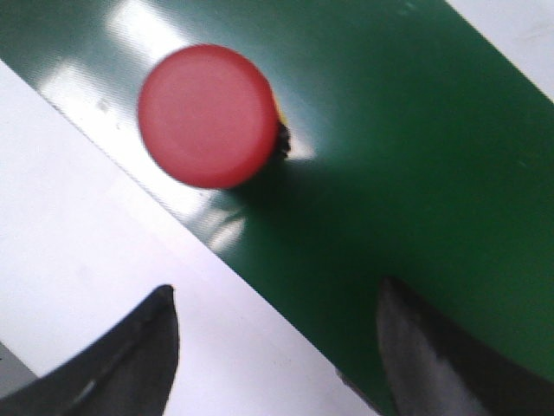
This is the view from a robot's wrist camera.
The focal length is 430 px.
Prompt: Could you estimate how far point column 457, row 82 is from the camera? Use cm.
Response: It's roughly 18.1 cm from the lens.

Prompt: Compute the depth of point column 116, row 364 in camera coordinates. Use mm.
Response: It's 76 mm away.

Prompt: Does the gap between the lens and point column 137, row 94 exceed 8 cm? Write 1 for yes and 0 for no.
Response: 1

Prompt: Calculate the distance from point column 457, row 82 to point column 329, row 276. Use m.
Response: Somewhere around 0.099 m.

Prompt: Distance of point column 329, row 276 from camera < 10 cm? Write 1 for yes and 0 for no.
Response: 0

